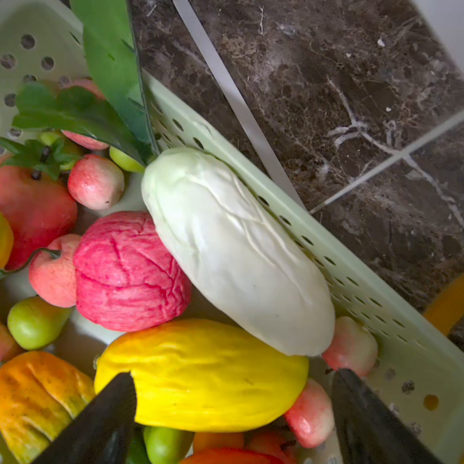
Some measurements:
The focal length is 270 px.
[request] In the tool frame, what's the up/down move from the current aim to the red fruit at (36, 205)? (Unit: centimeters)
[reply] 2.6 centimetres up
[request] Estimate how far the red fruit at (36, 205) sits to the left or right of the gripper tips. (Unit: centimeters)
[reply] 11.6 centimetres left
[request] How much farther forward along the gripper's pointing direction is the red fruit at (36, 205) than the fingertips? (Unit: centimeters)
[reply] about 9.2 centimetres
